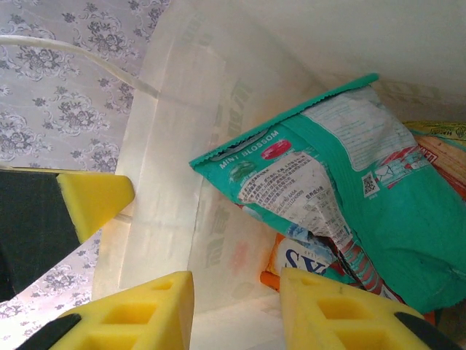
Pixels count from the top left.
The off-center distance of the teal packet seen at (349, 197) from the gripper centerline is 61 millimetres to the right.
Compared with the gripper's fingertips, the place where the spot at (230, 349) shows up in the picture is lower.
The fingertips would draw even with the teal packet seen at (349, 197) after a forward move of 63 millimetres.
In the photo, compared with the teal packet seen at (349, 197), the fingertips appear lower.
